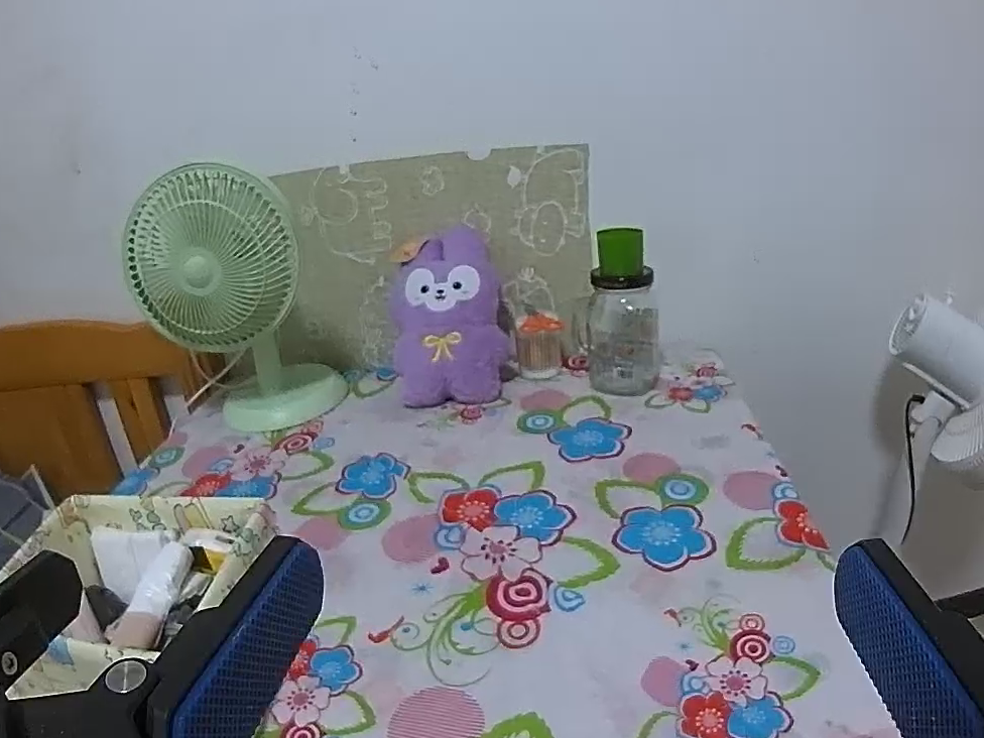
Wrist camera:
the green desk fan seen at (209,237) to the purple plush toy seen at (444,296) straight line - 11.1 in
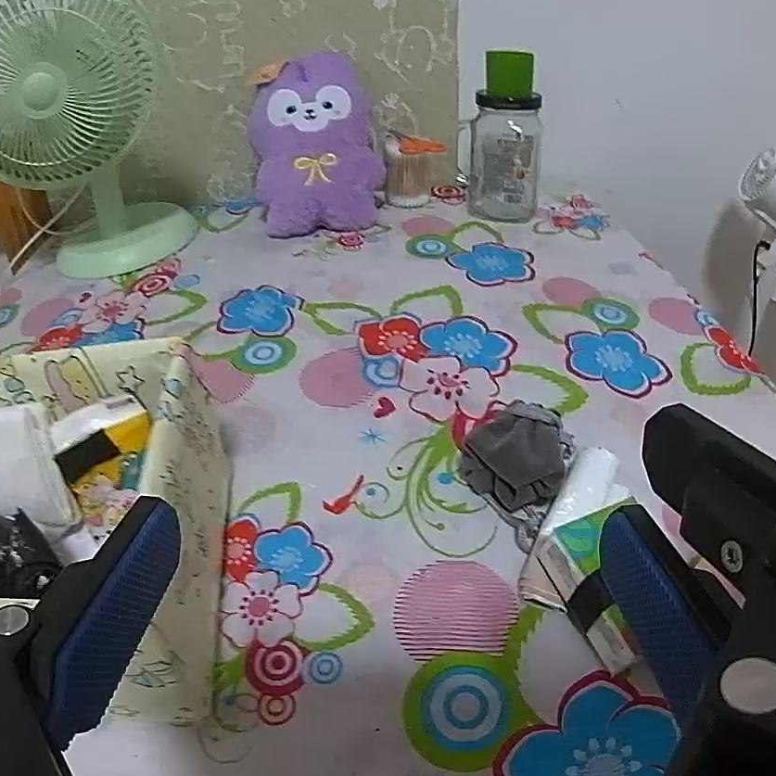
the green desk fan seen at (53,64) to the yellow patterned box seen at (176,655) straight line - 18.2 in
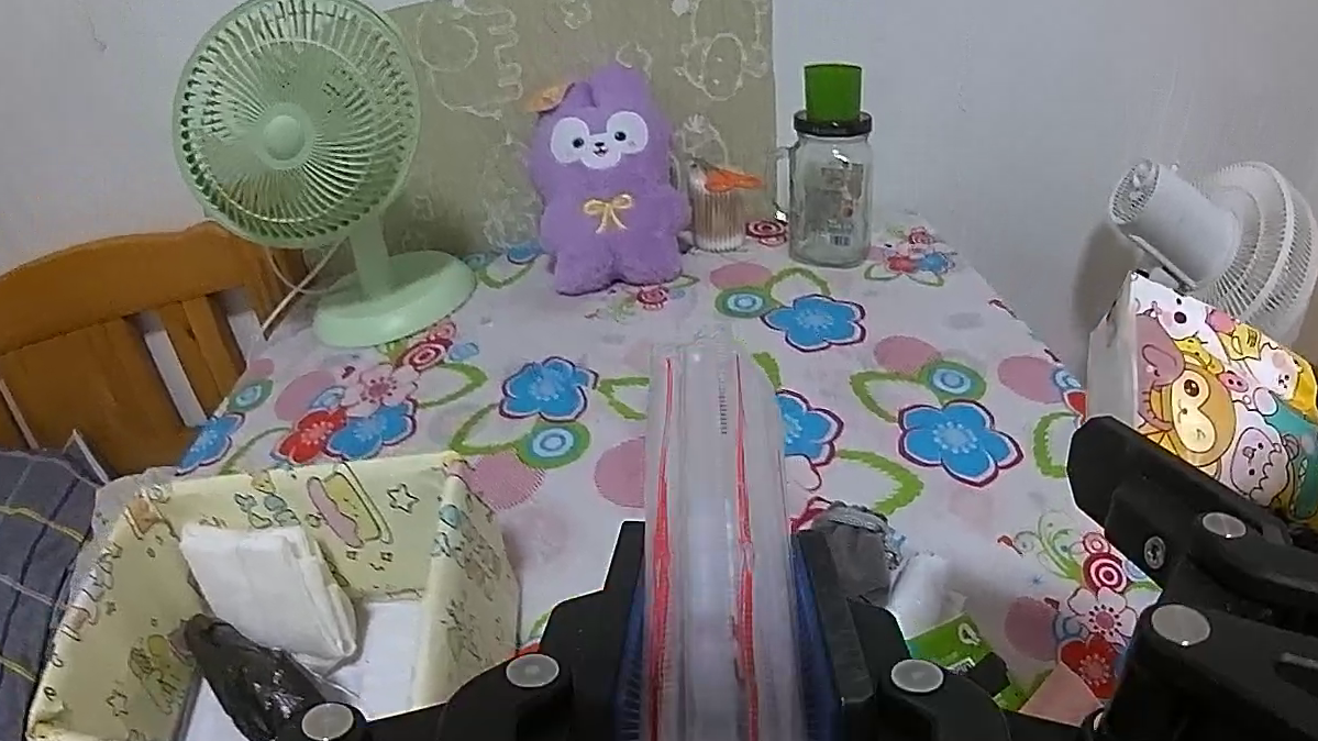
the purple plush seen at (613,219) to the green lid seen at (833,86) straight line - 8.9 in
